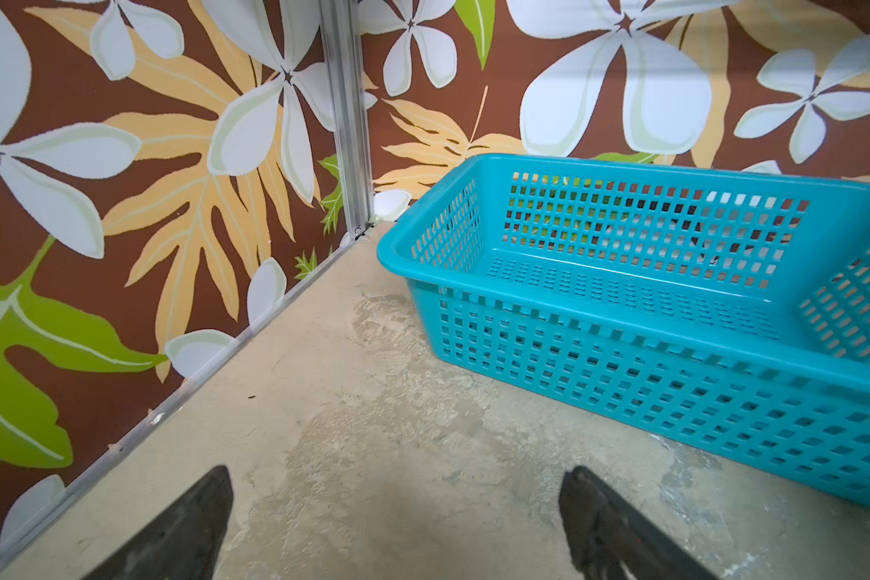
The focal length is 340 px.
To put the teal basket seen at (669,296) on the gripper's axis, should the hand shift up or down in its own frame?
down
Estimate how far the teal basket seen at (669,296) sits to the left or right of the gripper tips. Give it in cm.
right 27.2
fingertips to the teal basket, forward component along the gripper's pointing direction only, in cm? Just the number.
23.9
